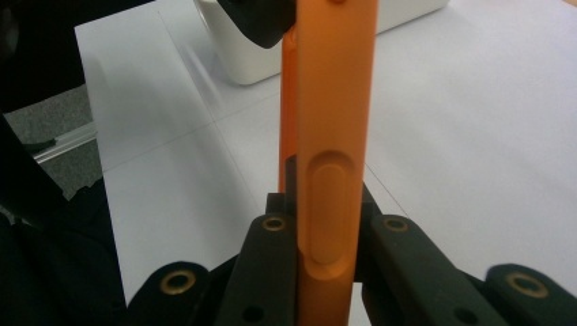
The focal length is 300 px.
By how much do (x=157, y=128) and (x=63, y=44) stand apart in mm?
930

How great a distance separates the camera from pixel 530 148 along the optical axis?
9.09 inches

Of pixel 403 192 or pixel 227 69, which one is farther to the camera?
pixel 227 69

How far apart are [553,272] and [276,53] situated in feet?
0.86

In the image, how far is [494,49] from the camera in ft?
0.95

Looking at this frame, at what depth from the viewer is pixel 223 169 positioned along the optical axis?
0.25 meters

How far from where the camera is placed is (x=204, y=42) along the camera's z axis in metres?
0.34

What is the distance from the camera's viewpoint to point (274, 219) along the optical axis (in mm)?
79

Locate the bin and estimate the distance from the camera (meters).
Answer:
(252,64), 0.273 meters

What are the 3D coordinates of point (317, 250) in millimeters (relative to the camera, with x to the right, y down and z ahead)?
(7, 20, 68)

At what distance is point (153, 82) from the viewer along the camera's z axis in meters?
0.31

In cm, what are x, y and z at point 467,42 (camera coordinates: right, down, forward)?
(18.3, -12.2, 29.9)

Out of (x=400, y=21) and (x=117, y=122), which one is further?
(x=400, y=21)

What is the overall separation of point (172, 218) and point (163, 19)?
10.83 inches

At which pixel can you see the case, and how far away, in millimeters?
(334,102), 58 millimeters

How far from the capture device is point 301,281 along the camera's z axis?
0.07 metres

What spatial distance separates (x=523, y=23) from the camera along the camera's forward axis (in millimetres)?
306

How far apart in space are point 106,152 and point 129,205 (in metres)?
0.07

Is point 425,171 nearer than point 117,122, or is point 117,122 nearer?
point 425,171
